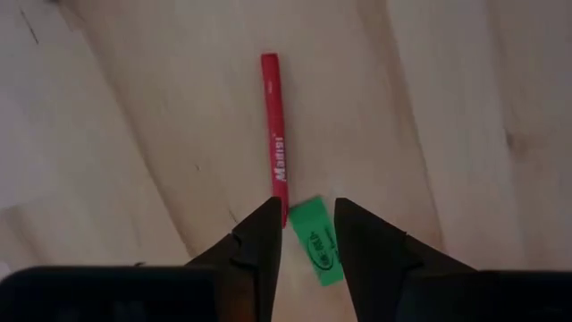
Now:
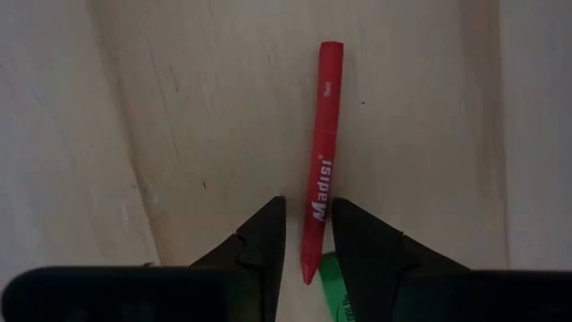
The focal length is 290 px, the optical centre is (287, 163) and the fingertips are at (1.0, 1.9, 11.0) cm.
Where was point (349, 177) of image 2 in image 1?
[298, 146]
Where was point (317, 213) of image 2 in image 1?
[279, 175]
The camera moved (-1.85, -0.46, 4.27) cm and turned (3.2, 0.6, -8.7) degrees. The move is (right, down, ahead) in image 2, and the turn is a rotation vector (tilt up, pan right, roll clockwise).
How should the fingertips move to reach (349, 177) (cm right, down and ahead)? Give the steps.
In image 1: (298, 146)
Lens distortion: small
Corrected for the turn = (298, 146) rotated by (-3.2, -0.6, 8.7) degrees = (296, 164)
Parallax in x = 296 − 349 = -53 px
Pixels from centre = 296 − 287 = 9 px
Depth = (focal length × move right − pixels from centre × move ahead) ÷ parallax = (290 × (-1.85) − 9 × 4.27) ÷ (-53) = (-536.5 − 38.43) ÷ (-53) = -574.93 ÷ (-53) = 10.8 cm
Right of the camera = (x − centre x) × depth ÷ focal length = (349 − 287) × 10.8 ÷ 290 = 2.3 cm
Down from the camera = (y − centre y) × depth ÷ focal length = (177 − 163) × 10.8 ÷ 290 = 0.5 cm
Offset = (right, down, depth) − fingertips = (2.3, 0.5, 10.8) − (1.0, 1.9, 11.0) = (1.3, -1.4, -0.2) cm
Is that point where the fingertips would close? maybe
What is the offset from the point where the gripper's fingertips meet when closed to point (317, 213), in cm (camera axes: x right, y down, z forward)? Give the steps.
In image 1: (279, 175)
Lens distortion: small
Corrected for the turn = (279, 175) rotated by (-3.2, -0.6, 8.7) degrees = (273, 190)
Parallax in x = 273 − 317 = -44 px
Pixels from centre = 273 − 287 = -14 px
Depth = (focal length × move right − pixels from centre × move ahead) ÷ parallax = (290 × (-1.85) − (-14) × 4.27) ÷ (-44) = (-536.5 − (-59.78)) ÷ (-44) = -476.72 ÷ (-44) = 10.8 cm
Right of the camera = (x − centre x) × depth ÷ focal length = (317 − 287) × 10.8 ÷ 290 = 1.1 cm
Down from the camera = (y − centre y) × depth ÷ focal length = (213 − 163) × 10.8 ÷ 290 = 1.9 cm
Offset = (right, down, depth) − fingertips = (1.1, 1.9, 10.8) − (1.0, 1.9, 11.0) = (0.1, 0.0, -0.2) cm
Is that point where the fingertips would close? yes
